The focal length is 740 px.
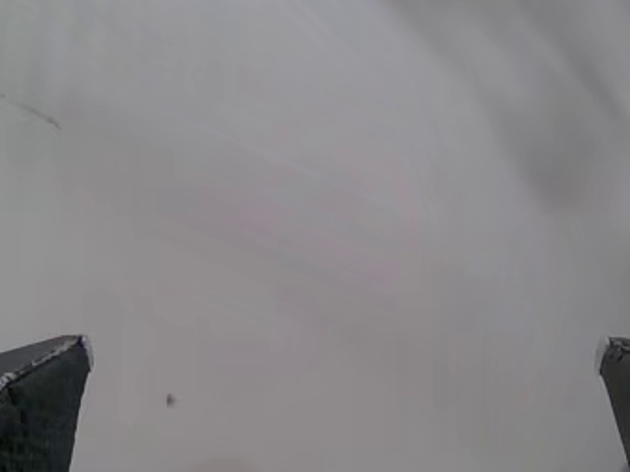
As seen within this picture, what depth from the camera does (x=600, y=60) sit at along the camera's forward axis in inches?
10.43

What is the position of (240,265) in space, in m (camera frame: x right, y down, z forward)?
(-0.015, 0.006, 0.144)

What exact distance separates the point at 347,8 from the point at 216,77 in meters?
0.056

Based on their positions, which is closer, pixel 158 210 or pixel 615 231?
pixel 158 210

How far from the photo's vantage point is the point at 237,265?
144mm

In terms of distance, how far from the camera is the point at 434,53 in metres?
0.216

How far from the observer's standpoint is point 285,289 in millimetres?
147

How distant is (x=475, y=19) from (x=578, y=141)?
1.94 inches

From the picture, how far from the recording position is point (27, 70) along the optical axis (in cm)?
14.4

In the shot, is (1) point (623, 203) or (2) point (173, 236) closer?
(2) point (173, 236)

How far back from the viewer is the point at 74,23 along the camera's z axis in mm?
156

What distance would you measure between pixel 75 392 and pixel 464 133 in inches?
5.56

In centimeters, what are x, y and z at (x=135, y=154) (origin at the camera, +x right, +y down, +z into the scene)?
(-3.5, -1.6, 14.6)

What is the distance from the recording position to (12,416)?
2.81 inches

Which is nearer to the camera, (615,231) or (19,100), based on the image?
(19,100)

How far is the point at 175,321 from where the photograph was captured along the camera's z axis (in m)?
0.130

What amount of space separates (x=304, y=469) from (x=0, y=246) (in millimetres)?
65

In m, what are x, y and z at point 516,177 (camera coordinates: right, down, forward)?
(0.055, -0.016, 0.205)

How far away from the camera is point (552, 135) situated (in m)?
0.225

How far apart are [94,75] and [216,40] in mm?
34

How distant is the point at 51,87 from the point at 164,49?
0.098 ft
